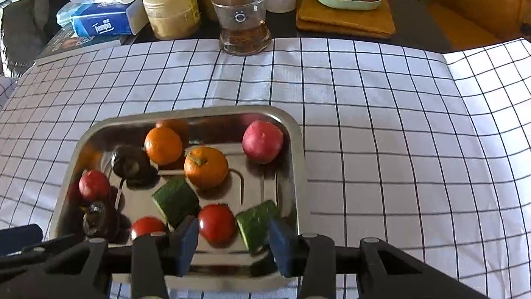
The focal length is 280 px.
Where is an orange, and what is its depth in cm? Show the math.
Location: (162, 143)
Edges: (155, 127), (170, 163)
Apparent size = sqrt((170 - 155)**2 + (163 - 127)**2) = 39 px
Actual size ~ 4.1 cm
Depth = focal length * actual size / apparent size = 280 * 4.1 / 39 = 29.4 cm
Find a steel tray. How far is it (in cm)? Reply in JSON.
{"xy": [216, 270], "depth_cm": 23.8}
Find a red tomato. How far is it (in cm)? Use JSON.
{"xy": [216, 218], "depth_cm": 23.8}
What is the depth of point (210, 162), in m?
0.270
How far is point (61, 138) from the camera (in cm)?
36.1
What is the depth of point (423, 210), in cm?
23.9
